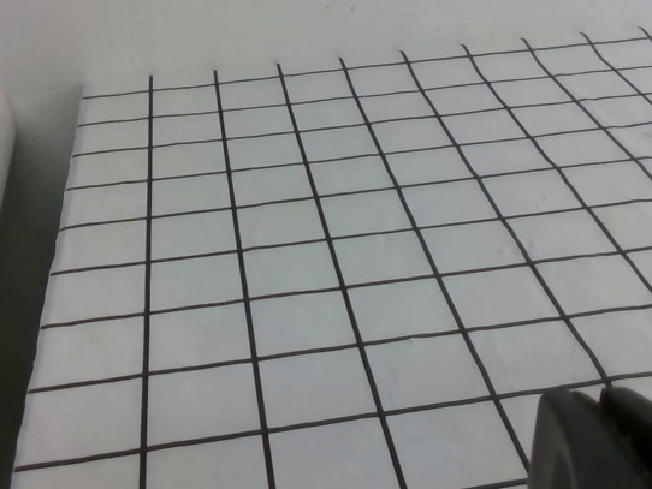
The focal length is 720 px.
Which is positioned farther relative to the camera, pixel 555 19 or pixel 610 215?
pixel 555 19

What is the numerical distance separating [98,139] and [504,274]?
0.978 feet

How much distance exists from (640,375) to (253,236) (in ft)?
0.70

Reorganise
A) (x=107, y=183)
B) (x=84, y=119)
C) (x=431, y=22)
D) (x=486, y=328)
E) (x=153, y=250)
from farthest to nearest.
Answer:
(x=431, y=22) → (x=84, y=119) → (x=107, y=183) → (x=153, y=250) → (x=486, y=328)

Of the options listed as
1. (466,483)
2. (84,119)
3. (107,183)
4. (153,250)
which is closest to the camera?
(466,483)

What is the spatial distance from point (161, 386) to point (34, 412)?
0.06m

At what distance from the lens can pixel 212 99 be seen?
561mm

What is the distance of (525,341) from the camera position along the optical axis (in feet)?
1.16

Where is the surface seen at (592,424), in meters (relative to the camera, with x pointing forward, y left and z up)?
(0.097, -0.035, -0.024)

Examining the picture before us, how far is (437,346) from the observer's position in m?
0.35

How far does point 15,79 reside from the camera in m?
0.57

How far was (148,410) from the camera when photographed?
32.0 cm

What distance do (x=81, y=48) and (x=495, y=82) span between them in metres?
0.32

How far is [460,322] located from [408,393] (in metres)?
0.06

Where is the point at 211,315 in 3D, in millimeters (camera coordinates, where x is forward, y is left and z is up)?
(369, 59, -36)

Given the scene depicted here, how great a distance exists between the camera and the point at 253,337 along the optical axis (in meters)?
0.36

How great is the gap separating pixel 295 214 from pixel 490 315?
0.14 metres

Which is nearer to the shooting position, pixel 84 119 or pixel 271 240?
pixel 271 240

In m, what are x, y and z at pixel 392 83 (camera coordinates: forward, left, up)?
(0.578, -0.052, 0.127)

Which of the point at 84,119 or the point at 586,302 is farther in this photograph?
the point at 84,119

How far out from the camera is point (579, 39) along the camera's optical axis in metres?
0.64

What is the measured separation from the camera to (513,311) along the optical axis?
1.213ft

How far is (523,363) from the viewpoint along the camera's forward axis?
0.34 m
